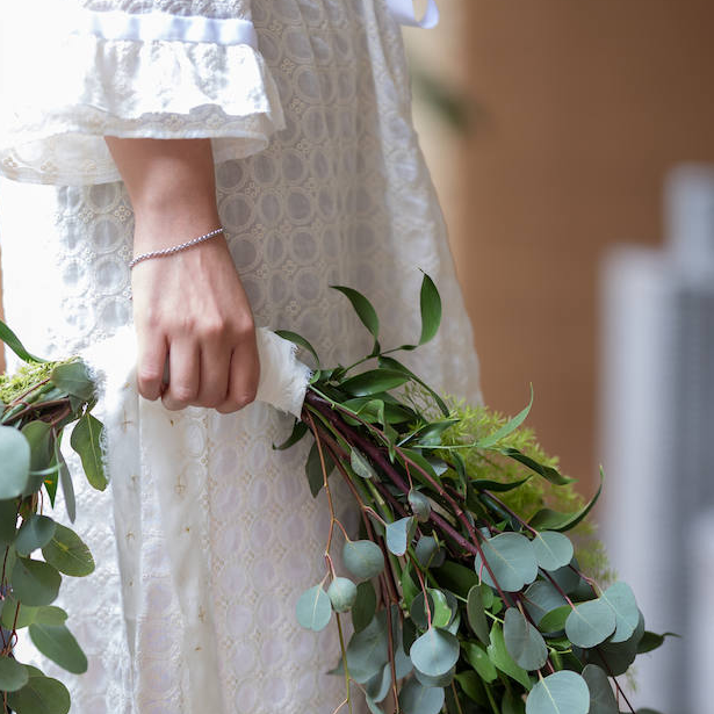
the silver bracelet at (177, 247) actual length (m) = 0.06
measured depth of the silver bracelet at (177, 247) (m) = 1.43
